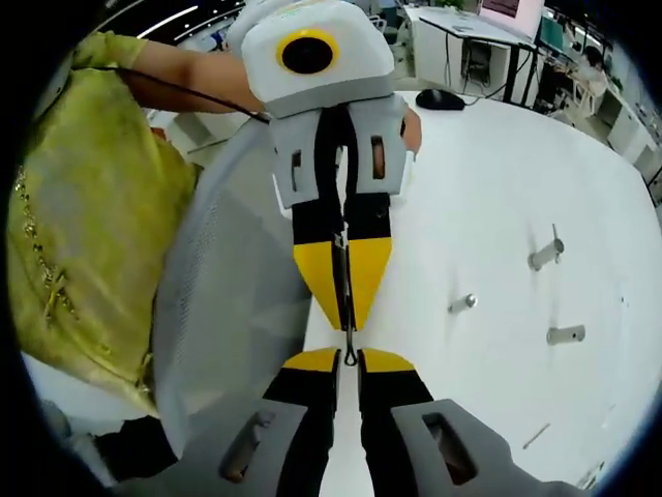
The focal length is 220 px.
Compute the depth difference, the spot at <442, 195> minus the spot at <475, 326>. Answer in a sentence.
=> Depth-wise, the spot at <442, 195> exceeds the spot at <475, 326> by 0.072m.
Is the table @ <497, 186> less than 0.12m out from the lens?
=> No.
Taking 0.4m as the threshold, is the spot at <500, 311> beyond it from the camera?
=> No.
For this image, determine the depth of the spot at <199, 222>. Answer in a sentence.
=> From where the picture was taken, the spot at <199, 222> is about 0.201m away.
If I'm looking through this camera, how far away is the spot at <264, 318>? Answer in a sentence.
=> The image puts the spot at <264, 318> at a depth of 0.257m.
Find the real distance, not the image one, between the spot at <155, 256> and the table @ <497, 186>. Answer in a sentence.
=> The table @ <497, 186> lies at a distance from the spot at <155, 256> of about 0.452m.
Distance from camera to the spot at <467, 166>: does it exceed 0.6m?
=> No.
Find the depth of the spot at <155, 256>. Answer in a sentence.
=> Relative to the camera, the spot at <155, 256> sits at a depth of 0.156m.
